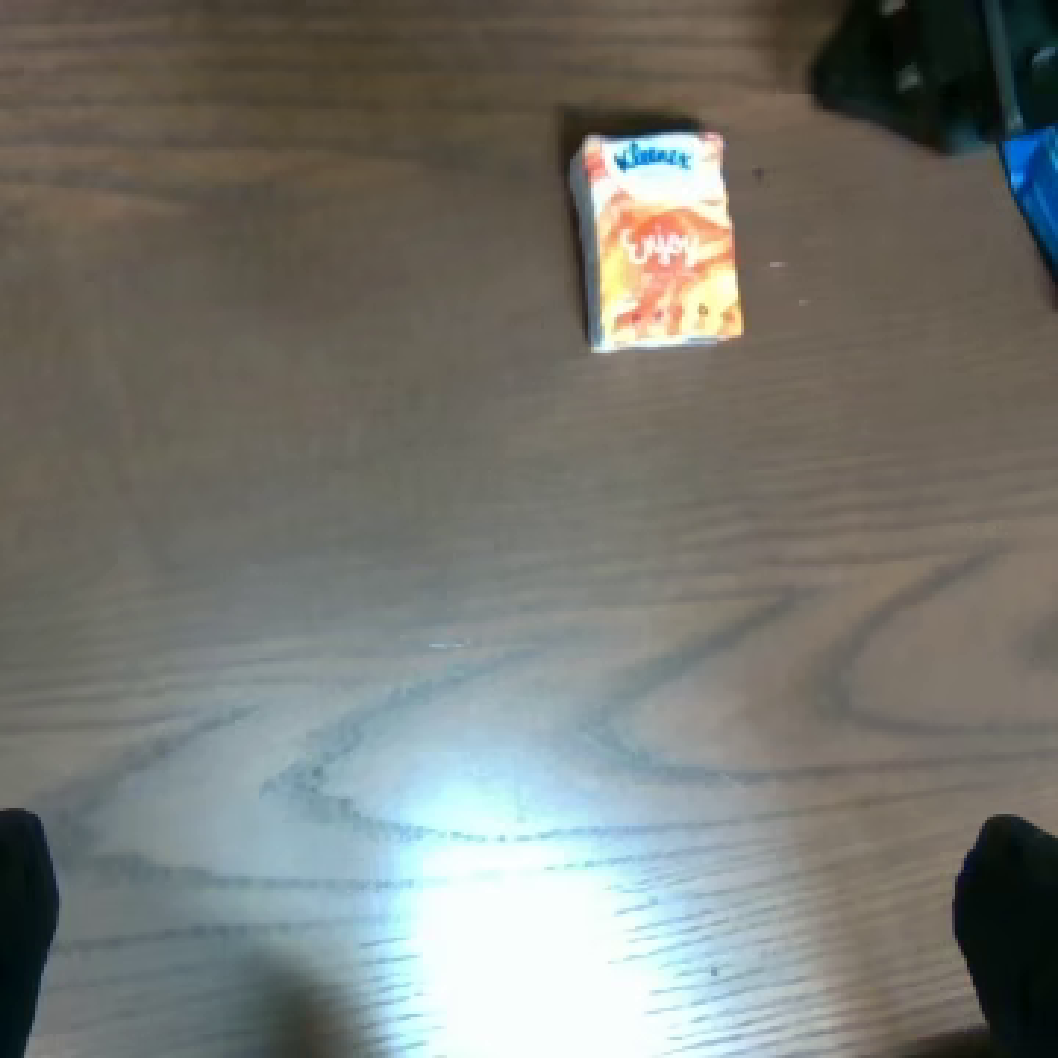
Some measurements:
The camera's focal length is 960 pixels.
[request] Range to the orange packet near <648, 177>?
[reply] 0.338 m.
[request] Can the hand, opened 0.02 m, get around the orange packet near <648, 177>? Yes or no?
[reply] No.
